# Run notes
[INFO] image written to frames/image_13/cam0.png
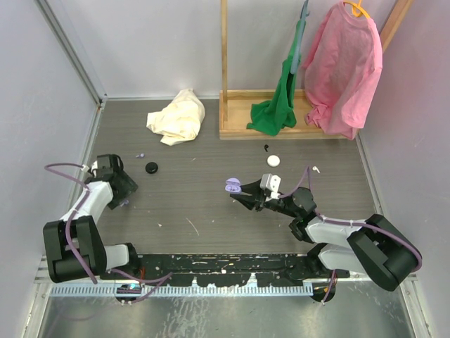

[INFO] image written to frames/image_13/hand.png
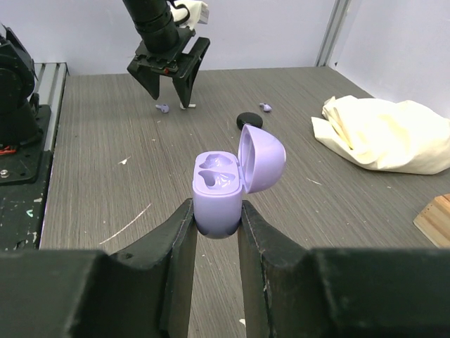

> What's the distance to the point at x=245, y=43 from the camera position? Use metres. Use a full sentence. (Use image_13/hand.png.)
The camera depth at the point at x=245, y=43 is 0.742 meters.
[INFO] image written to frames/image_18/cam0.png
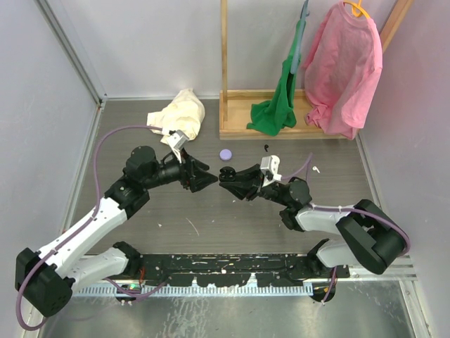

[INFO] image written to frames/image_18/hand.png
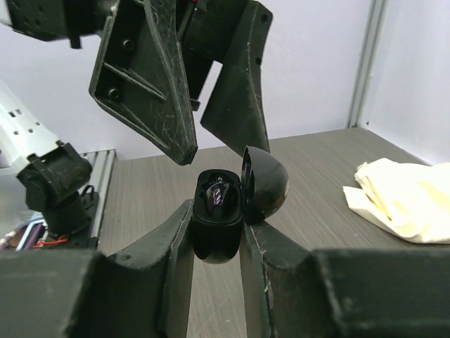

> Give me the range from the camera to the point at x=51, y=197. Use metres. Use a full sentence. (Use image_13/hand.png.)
In camera coordinates, the point at x=51, y=197 has a depth of 0.351 meters.
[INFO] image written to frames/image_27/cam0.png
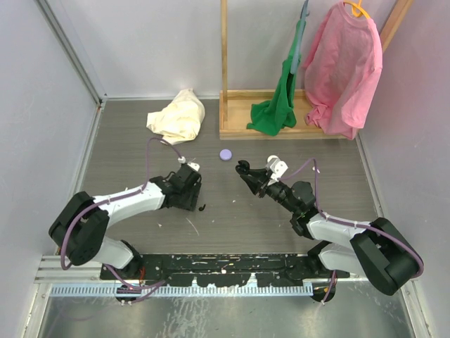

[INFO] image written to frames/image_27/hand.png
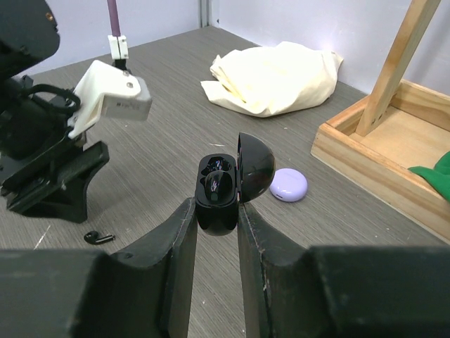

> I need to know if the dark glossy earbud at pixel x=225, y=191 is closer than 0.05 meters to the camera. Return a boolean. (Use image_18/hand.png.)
False
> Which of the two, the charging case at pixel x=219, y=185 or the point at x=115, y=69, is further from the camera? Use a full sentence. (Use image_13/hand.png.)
Comparing the point at x=115, y=69 and the charging case at pixel x=219, y=185, the more distant object is the point at x=115, y=69.
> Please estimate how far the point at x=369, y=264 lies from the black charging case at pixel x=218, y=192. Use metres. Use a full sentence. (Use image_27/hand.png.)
A straight line from the point at x=369, y=264 to the black charging case at pixel x=218, y=192 would be 0.096 meters long.
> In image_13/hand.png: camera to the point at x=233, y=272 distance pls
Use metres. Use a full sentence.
The distance from the camera to the point at x=233, y=272 is 0.301 meters.
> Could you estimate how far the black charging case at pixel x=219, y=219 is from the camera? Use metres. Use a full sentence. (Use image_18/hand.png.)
The photo places the black charging case at pixel x=219, y=219 at a depth of 0.108 meters.
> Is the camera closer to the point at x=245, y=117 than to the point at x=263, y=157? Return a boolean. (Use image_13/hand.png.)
False
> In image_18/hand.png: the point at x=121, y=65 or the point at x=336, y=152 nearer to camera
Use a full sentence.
Comparing how far the point at x=121, y=65 and the point at x=336, y=152 are from the camera, the nearer is the point at x=121, y=65.
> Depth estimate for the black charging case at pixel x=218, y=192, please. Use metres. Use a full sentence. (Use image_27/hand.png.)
The depth of the black charging case at pixel x=218, y=192 is 0.126 meters.
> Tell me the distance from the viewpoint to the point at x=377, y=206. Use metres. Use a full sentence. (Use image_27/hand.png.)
The camera sees the point at x=377, y=206 at a depth of 0.349 meters.
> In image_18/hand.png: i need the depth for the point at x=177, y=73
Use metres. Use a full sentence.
In camera coordinates, the point at x=177, y=73 has a depth of 0.142 meters.
